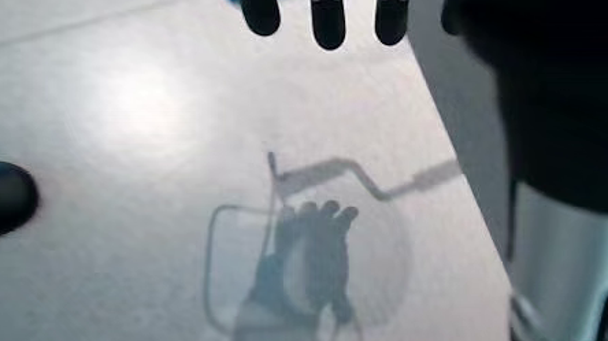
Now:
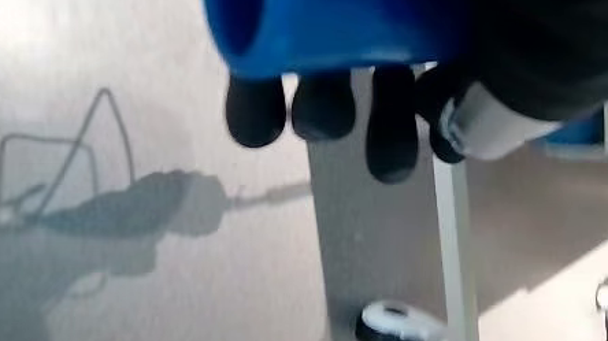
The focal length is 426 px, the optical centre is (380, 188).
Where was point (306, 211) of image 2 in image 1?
[461, 193]
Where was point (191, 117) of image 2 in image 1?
[322, 118]
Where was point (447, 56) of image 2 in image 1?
on the gripper
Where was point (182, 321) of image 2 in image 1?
[367, 336]
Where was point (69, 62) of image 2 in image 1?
[202, 92]
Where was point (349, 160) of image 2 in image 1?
[495, 126]
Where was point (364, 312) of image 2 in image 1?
hidden
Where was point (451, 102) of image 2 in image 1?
on the gripper
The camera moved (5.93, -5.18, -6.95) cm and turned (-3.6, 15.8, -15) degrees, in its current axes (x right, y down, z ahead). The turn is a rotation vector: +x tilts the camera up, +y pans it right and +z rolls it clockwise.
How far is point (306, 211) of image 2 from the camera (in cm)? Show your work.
Same point in image 1: (461, 193)
Lens distortion: small
With the camera's turn undone = (461, 193) rotated by (3.6, -15.8, 15) degrees = (343, 172)
Shift in y = 172 - 211 = -39 px
Pixels from centre = 172 - 188 = -16 px
Depth = (focal length * move down - pixels from centre * move ahead) / shift = (426 * (-5.18) - (-16) * (-6.95)) / (-39) = (-2206.68 - 111.2) / (-39) = -2317.88 / (-39) = 59.4 cm
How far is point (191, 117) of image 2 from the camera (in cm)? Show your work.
Same point in image 1: (322, 118)
Lens distortion: small
With the camera's turn undone = (322, 118) rotated by (3.6, -15.8, 15) degrees = (220, 54)
Shift in y = 54 - 117 = -63 px
Pixels from centre = 54 - 188 = -134 px
Depth = (focal length * move down - pixels from centre * move ahead) / shift = (426 * (-5.18) - (-134) * (-6.95)) / (-63) = (-2206.68 - 931.3) / (-63) = -3137.98 / (-63) = 49.8 cm
